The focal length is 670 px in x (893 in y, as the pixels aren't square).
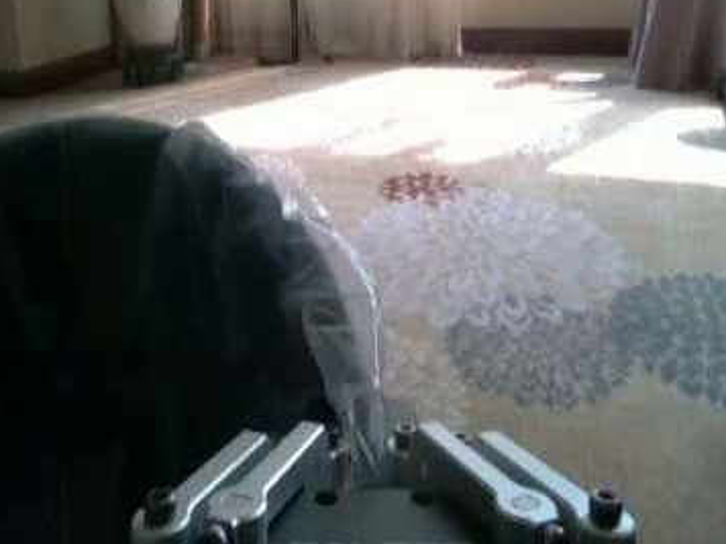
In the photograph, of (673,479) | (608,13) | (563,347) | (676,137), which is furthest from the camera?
(608,13)

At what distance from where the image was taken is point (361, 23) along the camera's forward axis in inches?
123.14

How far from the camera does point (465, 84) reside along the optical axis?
100.78 inches

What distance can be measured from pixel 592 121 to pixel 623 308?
1049 millimetres

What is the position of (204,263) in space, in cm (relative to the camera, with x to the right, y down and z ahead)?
(-5.2, -0.2, 21.5)

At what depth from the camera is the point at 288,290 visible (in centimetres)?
20.4

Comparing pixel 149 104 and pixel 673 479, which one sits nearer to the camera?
pixel 673 479

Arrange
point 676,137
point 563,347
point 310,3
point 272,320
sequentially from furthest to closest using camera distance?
point 310,3
point 676,137
point 563,347
point 272,320

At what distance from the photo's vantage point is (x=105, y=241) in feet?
0.73

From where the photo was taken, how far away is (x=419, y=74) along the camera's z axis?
2.75m

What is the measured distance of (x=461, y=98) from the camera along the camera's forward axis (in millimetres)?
2399

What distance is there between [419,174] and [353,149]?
0.28 metres

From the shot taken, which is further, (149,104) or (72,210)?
(149,104)

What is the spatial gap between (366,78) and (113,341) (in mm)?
2602

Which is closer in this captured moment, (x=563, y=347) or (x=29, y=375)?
(x=29, y=375)

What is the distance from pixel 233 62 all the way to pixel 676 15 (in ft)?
6.38

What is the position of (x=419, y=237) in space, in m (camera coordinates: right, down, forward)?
(0.118, -0.057, 1.425)

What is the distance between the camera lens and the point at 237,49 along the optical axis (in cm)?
342.0

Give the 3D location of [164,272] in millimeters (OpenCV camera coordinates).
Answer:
(-66, 0, 219)

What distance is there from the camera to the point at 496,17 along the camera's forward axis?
3.03 m

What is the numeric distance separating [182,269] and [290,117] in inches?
83.79

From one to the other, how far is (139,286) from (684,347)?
3.309 feet

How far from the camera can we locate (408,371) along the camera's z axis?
102.2cm
